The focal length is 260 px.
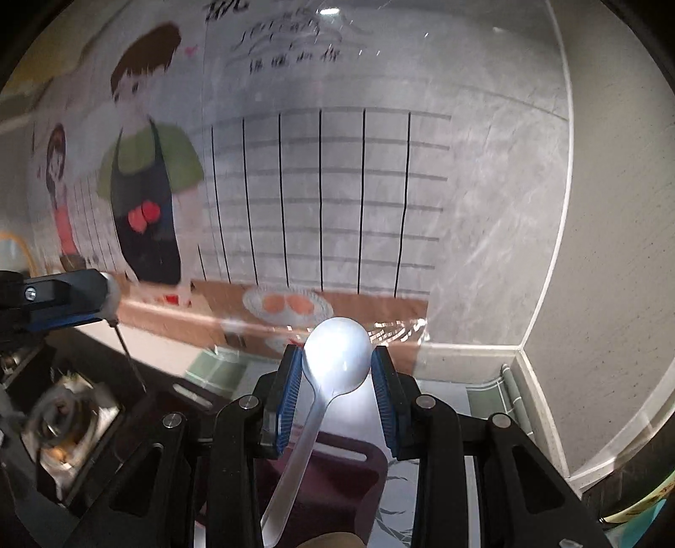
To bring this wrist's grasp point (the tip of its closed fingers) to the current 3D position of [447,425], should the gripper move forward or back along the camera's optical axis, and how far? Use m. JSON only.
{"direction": "back", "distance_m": 0.065}

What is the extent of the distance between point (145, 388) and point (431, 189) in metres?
0.43

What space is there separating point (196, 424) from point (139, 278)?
40.8cm

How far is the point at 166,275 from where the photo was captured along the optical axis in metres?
0.33

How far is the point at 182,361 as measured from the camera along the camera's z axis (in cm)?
33.8

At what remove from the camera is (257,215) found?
0.26 meters

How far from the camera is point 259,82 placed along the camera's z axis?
193 millimetres

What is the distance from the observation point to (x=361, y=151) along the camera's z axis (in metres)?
0.21

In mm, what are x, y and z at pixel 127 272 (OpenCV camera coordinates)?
(-372, -25, 352)

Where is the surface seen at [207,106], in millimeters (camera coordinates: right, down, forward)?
(-142, -199, 209)

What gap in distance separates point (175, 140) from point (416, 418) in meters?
0.35

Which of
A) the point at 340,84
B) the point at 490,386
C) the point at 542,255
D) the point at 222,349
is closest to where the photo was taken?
the point at 340,84

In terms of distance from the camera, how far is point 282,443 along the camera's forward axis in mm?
71

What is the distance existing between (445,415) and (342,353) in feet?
0.20

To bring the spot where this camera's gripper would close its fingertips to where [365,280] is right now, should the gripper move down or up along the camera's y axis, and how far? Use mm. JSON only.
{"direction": "up", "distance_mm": 43}

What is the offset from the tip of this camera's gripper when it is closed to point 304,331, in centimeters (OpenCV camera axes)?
(-4.1, 2.1, 19.4)

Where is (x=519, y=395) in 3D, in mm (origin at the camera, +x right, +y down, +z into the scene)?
(215, 128, 230)

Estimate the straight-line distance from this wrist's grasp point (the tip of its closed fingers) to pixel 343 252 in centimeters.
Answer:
15.6

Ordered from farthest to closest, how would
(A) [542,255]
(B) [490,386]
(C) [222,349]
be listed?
1. (C) [222,349]
2. (B) [490,386]
3. (A) [542,255]

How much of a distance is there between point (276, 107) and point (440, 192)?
0.587 ft

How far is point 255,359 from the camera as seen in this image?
1.130ft

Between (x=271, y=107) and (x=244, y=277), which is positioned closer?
(x=271, y=107)

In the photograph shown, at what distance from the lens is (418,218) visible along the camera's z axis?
0.24 meters

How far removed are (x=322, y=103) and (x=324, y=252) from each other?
15.3 cm

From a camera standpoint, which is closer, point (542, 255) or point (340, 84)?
point (340, 84)

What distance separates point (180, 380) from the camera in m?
0.18
